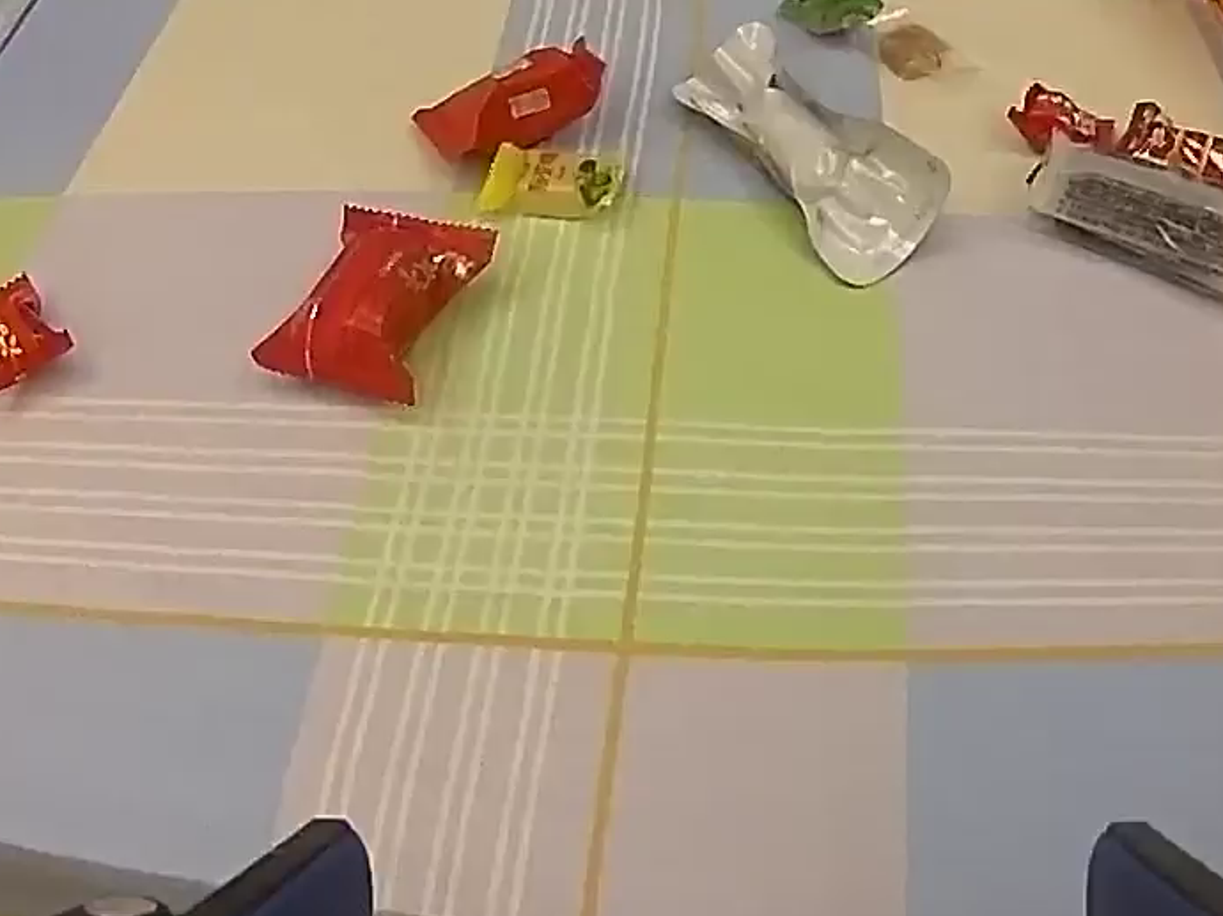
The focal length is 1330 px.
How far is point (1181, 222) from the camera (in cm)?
41.4
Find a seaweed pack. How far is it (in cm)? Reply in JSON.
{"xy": [1154, 229], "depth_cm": 41.5}
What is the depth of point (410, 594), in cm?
33.6
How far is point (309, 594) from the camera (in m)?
0.334
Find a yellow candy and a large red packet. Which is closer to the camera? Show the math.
Yellow candy: at (552, 181), depth: about 41.9 cm
Large red packet: at (374, 305), depth: about 35.9 cm
Compare the depths: 35.9 < 41.9
Closer: large red packet
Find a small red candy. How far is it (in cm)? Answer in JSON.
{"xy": [9, 335], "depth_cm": 36.0}
